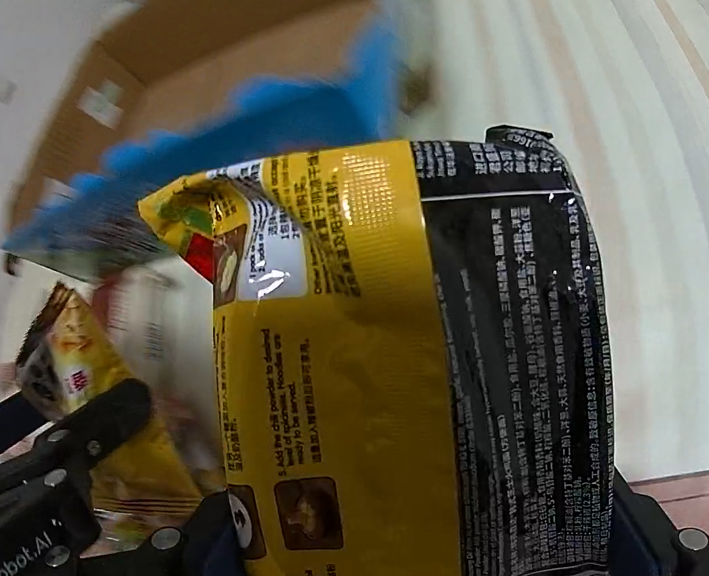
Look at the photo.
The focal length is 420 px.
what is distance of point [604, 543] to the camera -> 64 mm
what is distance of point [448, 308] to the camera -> 74 mm
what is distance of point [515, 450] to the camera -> 69 mm
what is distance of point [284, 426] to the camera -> 75 mm
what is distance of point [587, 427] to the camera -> 67 mm
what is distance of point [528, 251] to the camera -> 73 mm
